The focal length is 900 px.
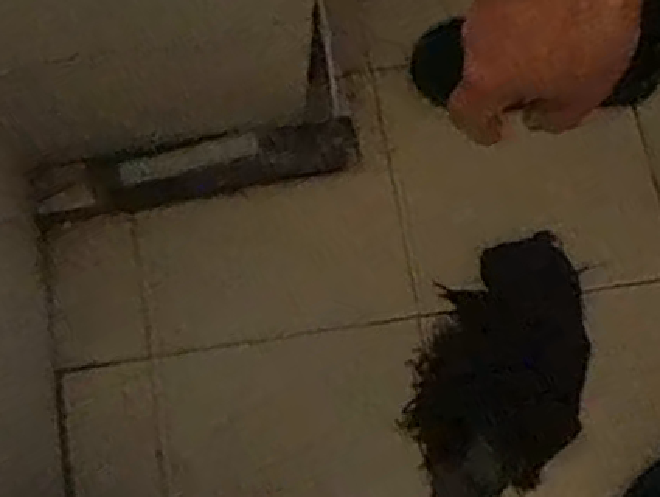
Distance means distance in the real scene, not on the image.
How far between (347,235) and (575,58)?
620 mm

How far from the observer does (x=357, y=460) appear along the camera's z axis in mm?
986

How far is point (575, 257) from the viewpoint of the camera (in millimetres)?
1064

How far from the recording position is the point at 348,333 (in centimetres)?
102.9

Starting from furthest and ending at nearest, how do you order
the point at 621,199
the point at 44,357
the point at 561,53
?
the point at 621,199
the point at 44,357
the point at 561,53

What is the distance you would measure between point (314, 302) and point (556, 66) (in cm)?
61.4

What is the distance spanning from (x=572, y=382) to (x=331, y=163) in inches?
14.60

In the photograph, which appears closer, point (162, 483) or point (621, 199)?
point (162, 483)

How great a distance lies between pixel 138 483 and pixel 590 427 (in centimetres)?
49.8

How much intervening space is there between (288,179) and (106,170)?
211 mm

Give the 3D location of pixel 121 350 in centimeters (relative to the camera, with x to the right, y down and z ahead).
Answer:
(-23.3, 11.4, 99.6)

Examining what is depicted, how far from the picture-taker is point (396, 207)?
3.504 feet

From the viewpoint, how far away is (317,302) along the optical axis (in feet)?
3.418

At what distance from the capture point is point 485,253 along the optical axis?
1.055m

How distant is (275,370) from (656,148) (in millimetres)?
519

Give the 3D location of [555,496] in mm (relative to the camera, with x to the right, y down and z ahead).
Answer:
(243, 268, 987)

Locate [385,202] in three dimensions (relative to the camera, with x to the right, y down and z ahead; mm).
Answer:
(66, -54, 1071)

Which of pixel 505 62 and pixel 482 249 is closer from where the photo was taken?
pixel 505 62

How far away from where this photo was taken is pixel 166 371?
3.286 ft

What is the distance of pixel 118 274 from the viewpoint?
100.9 cm

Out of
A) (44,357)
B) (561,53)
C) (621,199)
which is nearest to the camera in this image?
(561,53)

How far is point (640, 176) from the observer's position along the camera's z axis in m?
1.078
